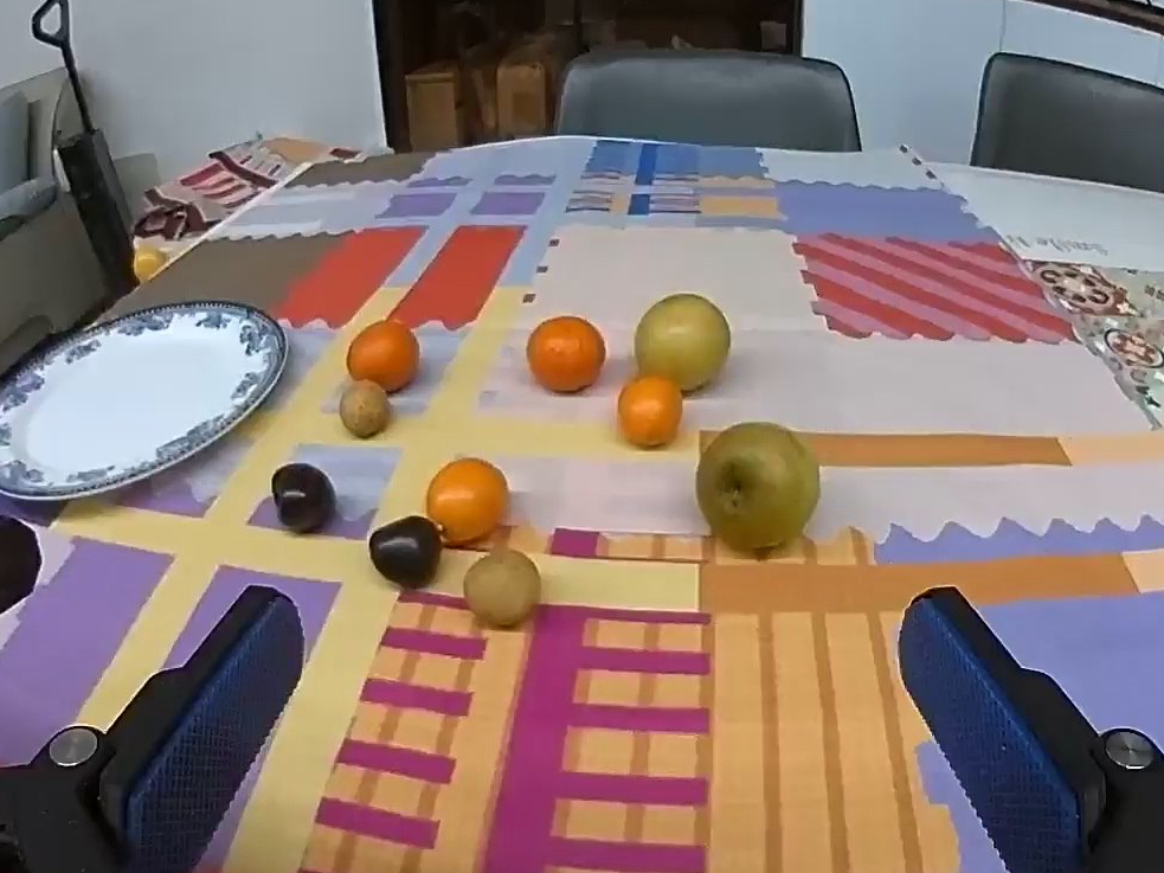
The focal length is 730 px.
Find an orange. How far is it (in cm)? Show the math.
Position in the image: (566, 347)
Opposite edges: (527, 354), (604, 354)
Span in the image = 604 - 527 = 77 px
Physical span ≈ 3.9 cm
Depth = focal length · physical span / span in the image = 730 · 3.9 / 77 = 37.0 cm
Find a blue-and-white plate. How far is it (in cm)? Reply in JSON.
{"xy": [132, 396], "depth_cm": 38.3}
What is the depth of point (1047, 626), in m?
0.23
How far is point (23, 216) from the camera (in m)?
1.55
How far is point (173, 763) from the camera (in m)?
0.06
